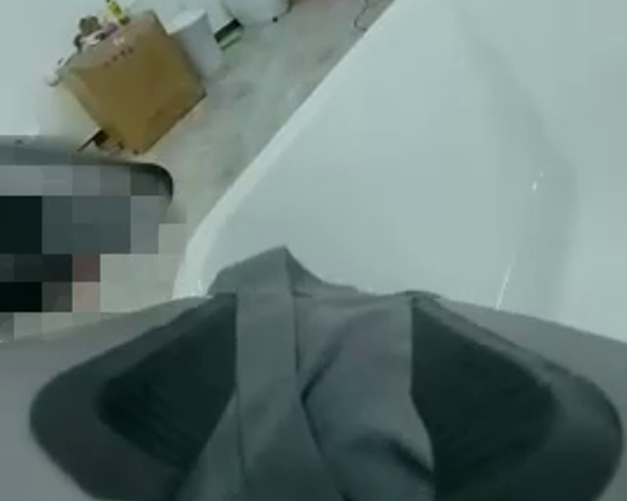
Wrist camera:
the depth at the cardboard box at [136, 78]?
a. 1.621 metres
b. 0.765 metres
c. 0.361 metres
a
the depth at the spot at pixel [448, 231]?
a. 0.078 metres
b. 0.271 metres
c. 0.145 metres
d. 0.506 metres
d
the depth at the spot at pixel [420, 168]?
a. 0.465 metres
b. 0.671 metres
a
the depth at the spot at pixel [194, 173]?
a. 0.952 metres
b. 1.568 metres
b
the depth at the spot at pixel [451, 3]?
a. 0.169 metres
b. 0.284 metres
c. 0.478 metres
c
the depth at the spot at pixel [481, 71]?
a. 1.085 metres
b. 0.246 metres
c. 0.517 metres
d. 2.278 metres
c
